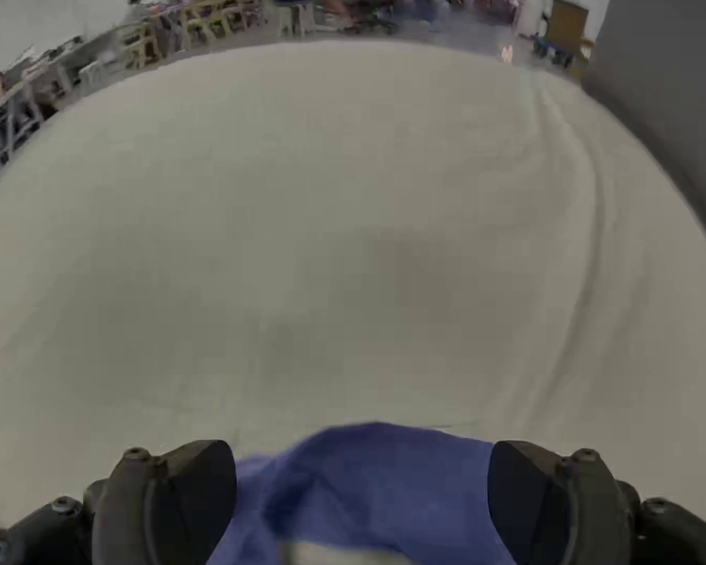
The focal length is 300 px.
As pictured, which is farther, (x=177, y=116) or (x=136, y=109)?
(x=136, y=109)

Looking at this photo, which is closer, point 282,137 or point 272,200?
point 272,200

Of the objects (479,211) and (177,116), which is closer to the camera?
(479,211)

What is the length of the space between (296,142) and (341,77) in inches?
10.39

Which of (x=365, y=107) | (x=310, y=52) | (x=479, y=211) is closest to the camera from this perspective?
(x=479, y=211)

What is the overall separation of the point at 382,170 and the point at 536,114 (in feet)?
1.228

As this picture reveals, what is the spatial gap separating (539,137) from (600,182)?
0.370 ft

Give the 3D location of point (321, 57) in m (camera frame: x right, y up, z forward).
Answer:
(-0.077, 0.537, 0.587)

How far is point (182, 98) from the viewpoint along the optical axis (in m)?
0.485

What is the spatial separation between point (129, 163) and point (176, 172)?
125 mm

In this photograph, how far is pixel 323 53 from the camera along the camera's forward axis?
617 millimetres

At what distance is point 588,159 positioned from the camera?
34.1 centimetres

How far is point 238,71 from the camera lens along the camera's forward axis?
1.841ft

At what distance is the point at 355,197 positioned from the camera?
0.888 ft

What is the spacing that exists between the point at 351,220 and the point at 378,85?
1.134ft

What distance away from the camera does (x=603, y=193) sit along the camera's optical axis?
29.2 cm

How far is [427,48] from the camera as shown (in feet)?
2.138

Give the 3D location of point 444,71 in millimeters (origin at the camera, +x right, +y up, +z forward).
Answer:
(191, 459, 528)

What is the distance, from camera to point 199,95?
48.0cm

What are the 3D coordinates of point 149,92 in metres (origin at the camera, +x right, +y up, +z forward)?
(-0.542, 0.521, 0.579)

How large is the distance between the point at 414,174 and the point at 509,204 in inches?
4.02

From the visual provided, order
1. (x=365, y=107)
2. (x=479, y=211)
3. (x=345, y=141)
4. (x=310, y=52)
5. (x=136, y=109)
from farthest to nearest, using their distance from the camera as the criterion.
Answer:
(x=310, y=52) > (x=136, y=109) > (x=365, y=107) > (x=345, y=141) > (x=479, y=211)

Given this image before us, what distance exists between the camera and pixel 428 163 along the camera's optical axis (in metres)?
0.300
